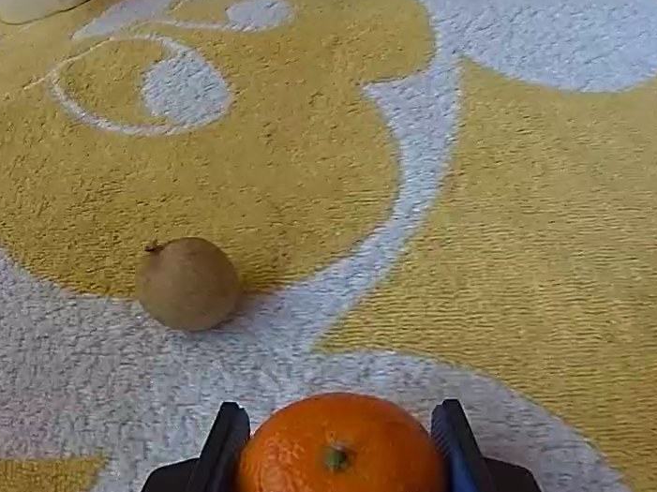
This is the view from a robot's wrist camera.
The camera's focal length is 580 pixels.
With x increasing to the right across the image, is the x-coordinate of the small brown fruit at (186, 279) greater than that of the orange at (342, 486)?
No.
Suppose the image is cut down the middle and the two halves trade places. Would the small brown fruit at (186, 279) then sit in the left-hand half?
No.
